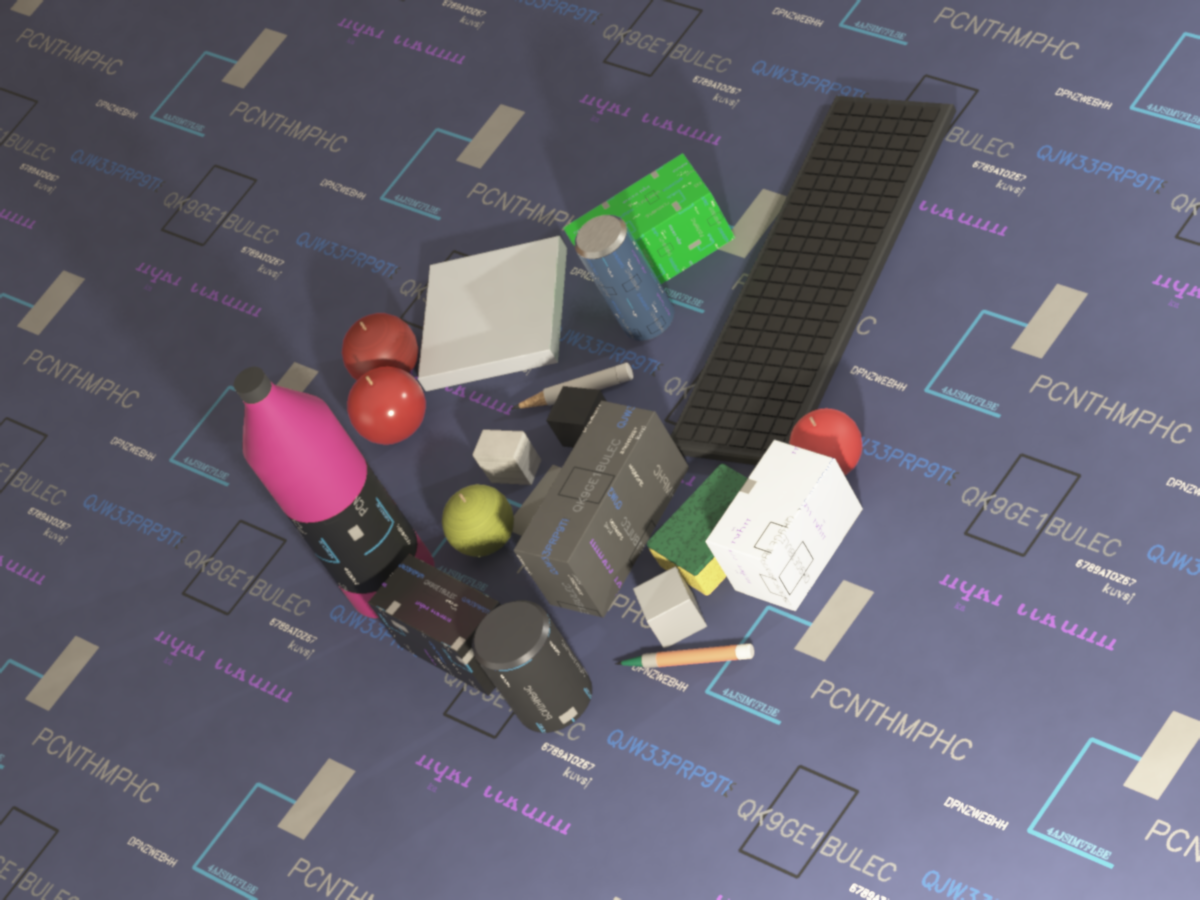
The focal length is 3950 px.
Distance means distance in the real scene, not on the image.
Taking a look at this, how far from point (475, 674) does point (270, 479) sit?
25.5 cm

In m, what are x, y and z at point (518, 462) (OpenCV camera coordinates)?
(-0.077, 0.012, 3.709)

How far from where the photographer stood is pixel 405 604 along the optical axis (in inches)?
141.63

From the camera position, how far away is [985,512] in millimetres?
3502

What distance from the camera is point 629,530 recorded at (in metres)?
3.605

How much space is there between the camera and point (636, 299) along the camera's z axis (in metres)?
3.741

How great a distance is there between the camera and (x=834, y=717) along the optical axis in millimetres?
3427

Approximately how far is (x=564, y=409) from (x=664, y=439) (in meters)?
0.133

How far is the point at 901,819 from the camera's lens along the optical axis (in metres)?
3.334

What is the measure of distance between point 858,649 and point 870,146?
58.4 centimetres

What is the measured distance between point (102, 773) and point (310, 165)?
74.9 centimetres

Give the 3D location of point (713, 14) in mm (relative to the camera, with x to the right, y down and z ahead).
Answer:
(116, -445, 4035)

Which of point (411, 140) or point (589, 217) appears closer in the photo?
point (589, 217)

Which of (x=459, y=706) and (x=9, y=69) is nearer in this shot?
(x=459, y=706)

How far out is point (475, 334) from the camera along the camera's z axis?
385.3 centimetres

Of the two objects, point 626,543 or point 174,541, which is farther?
point 174,541

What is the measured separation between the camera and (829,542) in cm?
353.0

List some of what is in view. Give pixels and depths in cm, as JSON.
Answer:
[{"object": "bottle", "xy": [325, 487], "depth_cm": 355.9}, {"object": "can", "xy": [624, 277], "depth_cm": 371.7}]
